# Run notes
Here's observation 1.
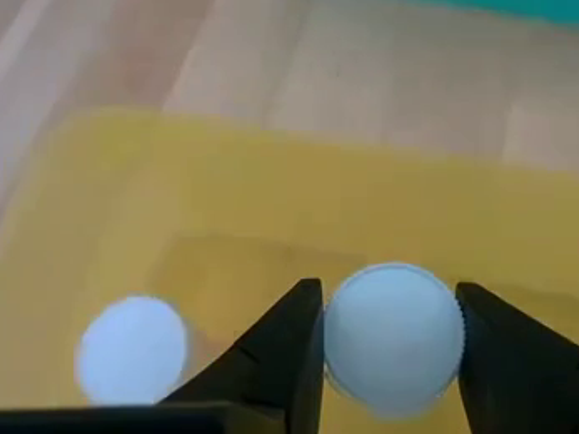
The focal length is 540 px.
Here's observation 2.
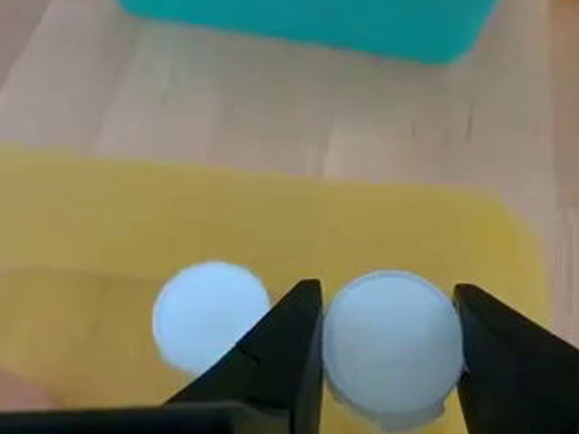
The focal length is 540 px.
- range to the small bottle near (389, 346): 3.7 inches.
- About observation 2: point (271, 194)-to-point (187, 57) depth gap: 1.5 inches.
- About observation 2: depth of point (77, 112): 9.4 inches.
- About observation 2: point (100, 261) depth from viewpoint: 8.0 inches.
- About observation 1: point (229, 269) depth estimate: 7.9 inches.
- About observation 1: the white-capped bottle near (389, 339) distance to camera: 3.8 inches.
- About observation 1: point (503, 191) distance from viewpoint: 5.3 inches.
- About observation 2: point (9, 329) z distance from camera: 7.6 inches.
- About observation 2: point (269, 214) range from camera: 8.3 inches.
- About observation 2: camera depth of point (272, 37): 10.1 inches.
